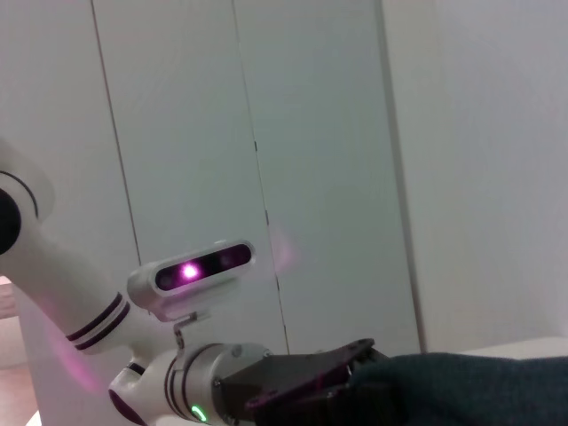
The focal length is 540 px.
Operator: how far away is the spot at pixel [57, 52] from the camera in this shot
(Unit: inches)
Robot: 48.0 inches
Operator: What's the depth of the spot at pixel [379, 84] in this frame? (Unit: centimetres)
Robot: 123.6 centimetres
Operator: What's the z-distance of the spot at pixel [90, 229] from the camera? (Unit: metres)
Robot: 1.234 metres
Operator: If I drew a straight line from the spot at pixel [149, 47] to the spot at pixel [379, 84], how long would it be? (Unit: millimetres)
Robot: 529 millimetres
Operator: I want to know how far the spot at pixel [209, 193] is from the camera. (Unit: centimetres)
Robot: 124.3 centimetres
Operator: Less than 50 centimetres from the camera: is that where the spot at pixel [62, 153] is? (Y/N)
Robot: N
